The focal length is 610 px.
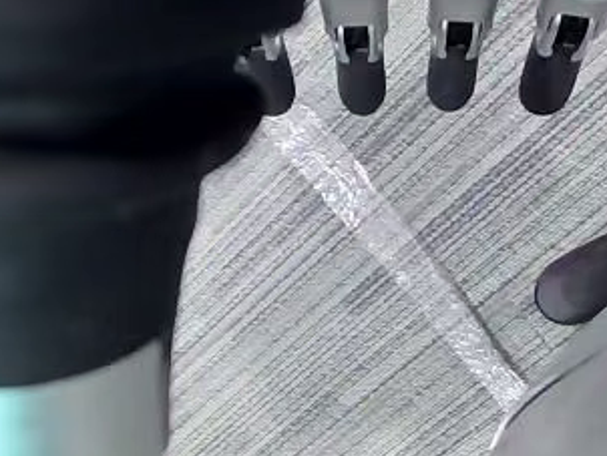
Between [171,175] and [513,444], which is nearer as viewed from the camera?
[171,175]

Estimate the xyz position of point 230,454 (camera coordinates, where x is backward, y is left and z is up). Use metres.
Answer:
(-0.709, 0.083, -0.262)

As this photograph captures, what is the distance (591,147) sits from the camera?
1.868 feet

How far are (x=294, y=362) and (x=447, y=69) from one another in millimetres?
541

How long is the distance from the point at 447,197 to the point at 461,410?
8.67 inches

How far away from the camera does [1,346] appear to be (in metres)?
0.06

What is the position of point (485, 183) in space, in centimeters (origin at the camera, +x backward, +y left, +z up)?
(-60.5, -18.5, 4.5)

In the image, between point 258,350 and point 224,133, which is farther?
point 258,350

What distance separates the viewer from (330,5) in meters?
0.15

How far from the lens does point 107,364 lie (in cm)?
6.9

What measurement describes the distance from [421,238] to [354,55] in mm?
472

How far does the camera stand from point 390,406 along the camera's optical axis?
0.64 metres

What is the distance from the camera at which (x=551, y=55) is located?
15.8 centimetres

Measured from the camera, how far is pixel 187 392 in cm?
72.7

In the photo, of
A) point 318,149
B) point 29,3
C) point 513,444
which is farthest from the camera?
point 318,149

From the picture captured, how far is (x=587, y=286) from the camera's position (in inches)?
20.64

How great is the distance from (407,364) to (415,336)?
3.1cm

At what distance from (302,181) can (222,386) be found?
25.5 centimetres

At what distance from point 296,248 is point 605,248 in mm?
316

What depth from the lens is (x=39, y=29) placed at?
1.90 inches

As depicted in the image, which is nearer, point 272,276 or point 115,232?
point 115,232

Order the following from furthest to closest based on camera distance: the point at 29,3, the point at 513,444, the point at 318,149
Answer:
the point at 318,149, the point at 513,444, the point at 29,3

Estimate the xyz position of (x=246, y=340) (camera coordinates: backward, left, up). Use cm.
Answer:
(-69.8, 6.4, -12.9)
